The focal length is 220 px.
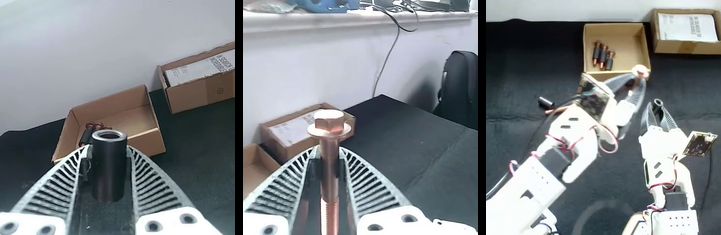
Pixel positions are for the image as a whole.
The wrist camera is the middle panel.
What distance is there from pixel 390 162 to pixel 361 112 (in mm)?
247

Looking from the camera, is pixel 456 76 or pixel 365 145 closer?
pixel 365 145

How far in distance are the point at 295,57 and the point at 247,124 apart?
0.594ft

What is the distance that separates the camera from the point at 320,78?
23.39 inches

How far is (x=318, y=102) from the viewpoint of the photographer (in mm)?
626

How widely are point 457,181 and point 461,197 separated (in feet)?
0.15

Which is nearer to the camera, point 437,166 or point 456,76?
point 437,166

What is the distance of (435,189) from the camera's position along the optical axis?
456mm

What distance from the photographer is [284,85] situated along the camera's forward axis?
1.669 feet

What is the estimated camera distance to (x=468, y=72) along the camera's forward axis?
2.978 feet

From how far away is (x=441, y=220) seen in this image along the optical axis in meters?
0.39

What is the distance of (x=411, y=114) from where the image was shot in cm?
76.7

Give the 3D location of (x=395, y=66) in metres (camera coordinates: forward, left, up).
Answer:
(0.872, -0.133, 0.198)

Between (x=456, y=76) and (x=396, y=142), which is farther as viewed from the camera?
(x=456, y=76)

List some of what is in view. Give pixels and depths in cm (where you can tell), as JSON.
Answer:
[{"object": "copper bolt", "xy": [329, 161]}, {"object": "dark chair", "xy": [461, 83], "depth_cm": 90.7}]

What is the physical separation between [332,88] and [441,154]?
13.49 inches

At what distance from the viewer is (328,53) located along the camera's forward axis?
0.58m

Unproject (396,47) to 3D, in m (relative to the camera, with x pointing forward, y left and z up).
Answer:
(0.826, -0.130, 0.258)
